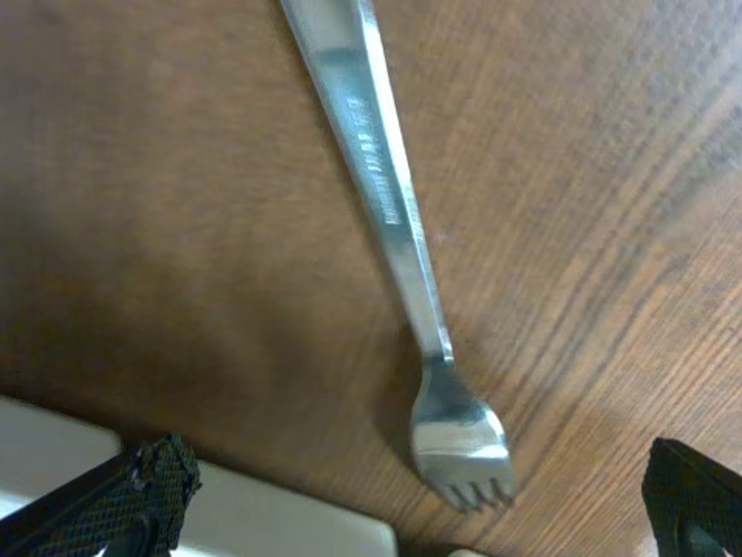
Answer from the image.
Operator: Copying the photo's arrangement of the metal utensil at <456, 430> and the plain steel utensil handle at <333, 23> onto a shelf, which side would the plain steel utensil handle at <333, 23> occupy, left or right?
A) left B) right
Robot: A)
Operator: Using only one horizontal arrow key, which one, left or right, walks a crosshair from the metal utensil at <456, 430> onto the plain steel utensil handle at <333, 23>?
A) left B) right
Robot: A)
Operator: If rows were numbered upward starting from the bottom edge, which of the plain steel utensil handle at <333, 23> or the metal utensil at <456, 430> would be in a lower-numbered row?
A) the plain steel utensil handle B) the metal utensil
Robot: B)
